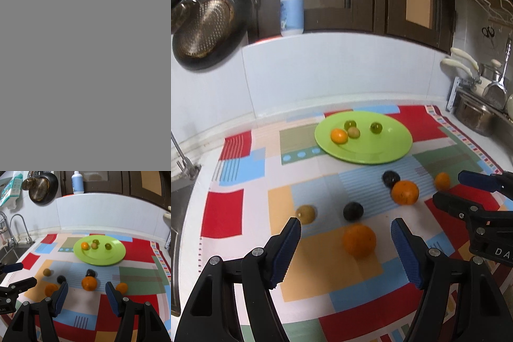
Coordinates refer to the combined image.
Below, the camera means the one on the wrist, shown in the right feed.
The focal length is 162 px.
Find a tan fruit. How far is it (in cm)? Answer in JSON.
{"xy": [306, 213], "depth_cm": 20.0}
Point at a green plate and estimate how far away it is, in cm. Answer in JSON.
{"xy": [389, 155], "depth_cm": 29.5}
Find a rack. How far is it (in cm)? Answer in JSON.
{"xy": [452, 94], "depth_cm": 47.3}
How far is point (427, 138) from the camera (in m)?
0.371
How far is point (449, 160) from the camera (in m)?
0.316
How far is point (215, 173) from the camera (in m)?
0.259
